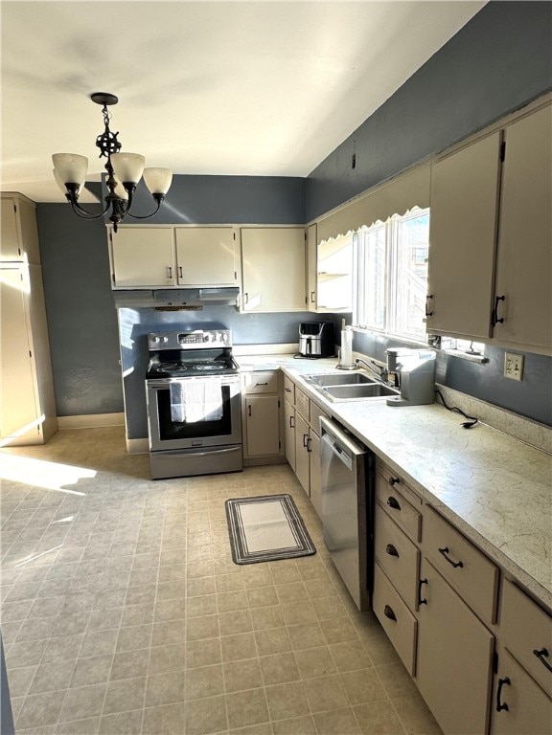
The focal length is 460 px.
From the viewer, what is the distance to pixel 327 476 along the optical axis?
2.39 meters

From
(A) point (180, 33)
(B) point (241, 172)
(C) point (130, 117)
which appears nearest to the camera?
(A) point (180, 33)

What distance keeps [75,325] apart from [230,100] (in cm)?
343

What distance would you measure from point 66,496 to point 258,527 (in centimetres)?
157

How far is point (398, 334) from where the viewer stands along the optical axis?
2.94 meters

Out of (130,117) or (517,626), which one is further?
(130,117)

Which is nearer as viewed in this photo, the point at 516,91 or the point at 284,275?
the point at 516,91

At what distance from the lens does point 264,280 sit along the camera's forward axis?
414 centimetres

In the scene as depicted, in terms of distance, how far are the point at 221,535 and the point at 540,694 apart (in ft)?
7.01

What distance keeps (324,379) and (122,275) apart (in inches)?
76.9

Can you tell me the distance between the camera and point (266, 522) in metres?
3.06

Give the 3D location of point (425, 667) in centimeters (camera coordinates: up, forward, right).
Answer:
(-102, 157, 51)

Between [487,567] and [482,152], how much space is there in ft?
4.37

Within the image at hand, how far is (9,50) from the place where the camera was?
1.86 m

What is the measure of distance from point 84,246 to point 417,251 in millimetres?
3662

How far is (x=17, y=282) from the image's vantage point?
4406 millimetres

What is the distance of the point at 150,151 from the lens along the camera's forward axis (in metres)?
3.29

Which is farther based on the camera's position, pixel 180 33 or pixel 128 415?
pixel 128 415

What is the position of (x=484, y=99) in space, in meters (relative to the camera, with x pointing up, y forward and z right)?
(0.97, 1.66, 0.75)

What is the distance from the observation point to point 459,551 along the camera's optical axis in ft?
4.33

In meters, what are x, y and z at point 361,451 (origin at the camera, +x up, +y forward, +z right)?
(-0.36, 1.97, 0.37)

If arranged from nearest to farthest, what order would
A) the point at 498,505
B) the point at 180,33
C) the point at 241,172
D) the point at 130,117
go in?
the point at 498,505
the point at 180,33
the point at 130,117
the point at 241,172

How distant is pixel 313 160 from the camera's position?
3609 millimetres
